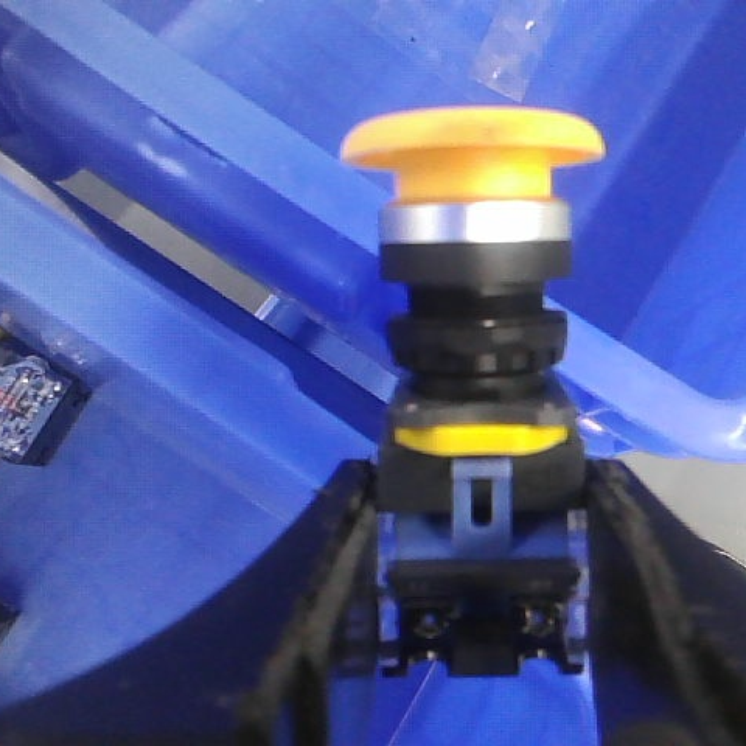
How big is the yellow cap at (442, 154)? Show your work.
Physical size ≈ 3.7 cm
Edge pixels: (342, 157), (603, 150)
Size in pixels = √((603 - 342)² + (157 - 150)²) = 261 px
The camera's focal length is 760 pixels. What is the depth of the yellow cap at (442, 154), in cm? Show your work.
Depth = focal length × physical size / size in pixels = 760 × 3.7 / 261 = 10.8 cm
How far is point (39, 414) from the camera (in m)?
0.28
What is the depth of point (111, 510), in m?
0.30
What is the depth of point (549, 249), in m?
0.11
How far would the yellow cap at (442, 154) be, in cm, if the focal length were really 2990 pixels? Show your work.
Depth = focal length × physical size / size in pixels = 2990 × 3.7 / 261 = 42.4 cm
